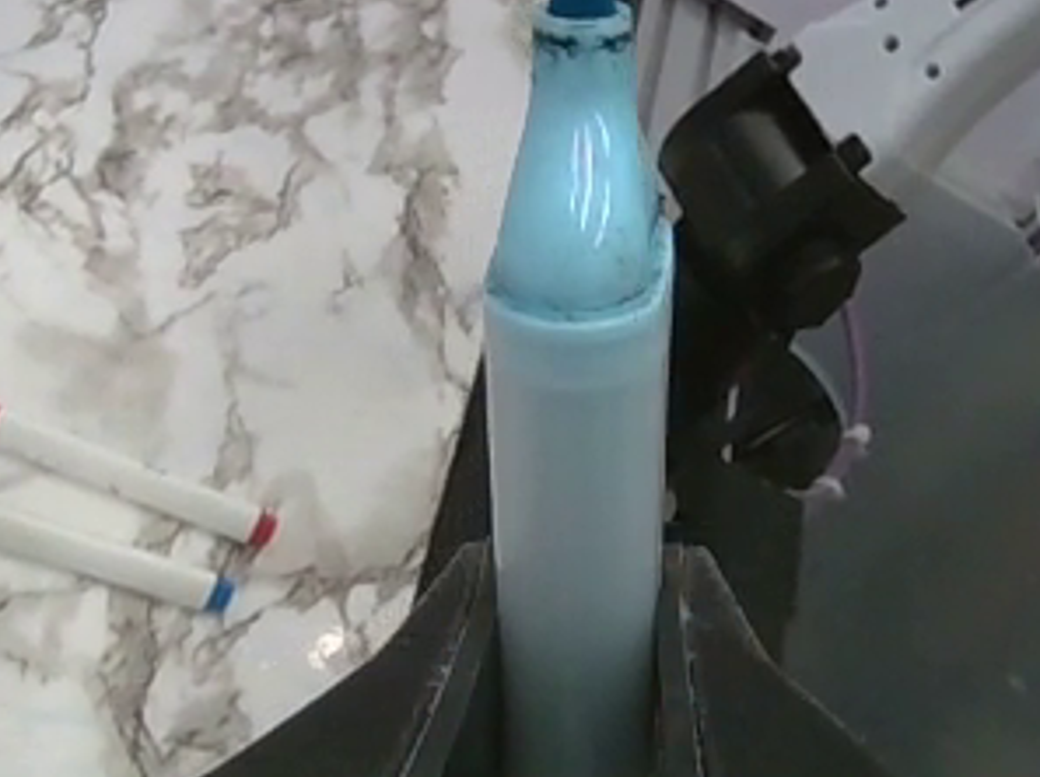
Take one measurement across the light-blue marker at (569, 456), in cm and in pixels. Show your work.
Physical size ≈ 1.4 cm
Endpoints: (491, 456), (663, 456)
Size in pixels = 663 − 491 = 172 px
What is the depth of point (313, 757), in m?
0.086
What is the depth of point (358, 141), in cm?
59.6
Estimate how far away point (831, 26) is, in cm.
49.6
